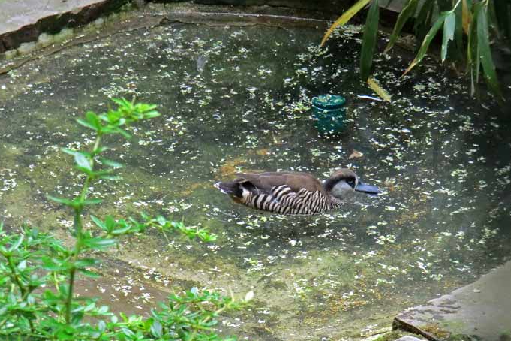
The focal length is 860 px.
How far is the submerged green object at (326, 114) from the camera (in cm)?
563.3
